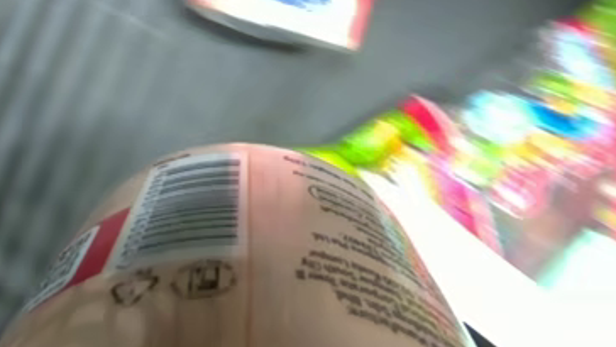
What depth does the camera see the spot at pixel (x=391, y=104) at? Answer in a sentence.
The spot at pixel (x=391, y=104) has a depth from the camera of 22.2 cm.
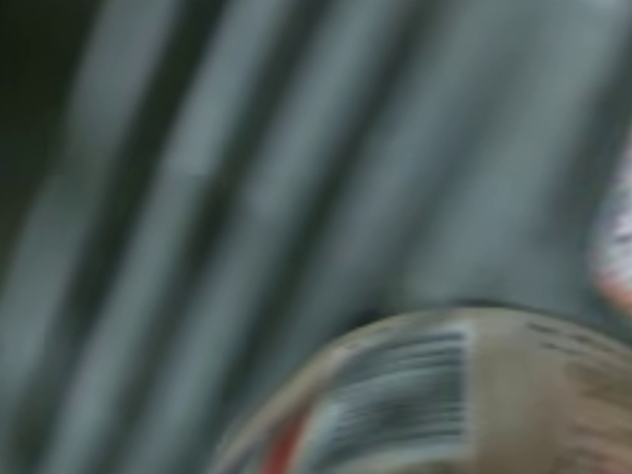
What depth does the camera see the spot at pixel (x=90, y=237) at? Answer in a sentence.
The spot at pixel (x=90, y=237) has a depth from the camera of 11.0 cm.
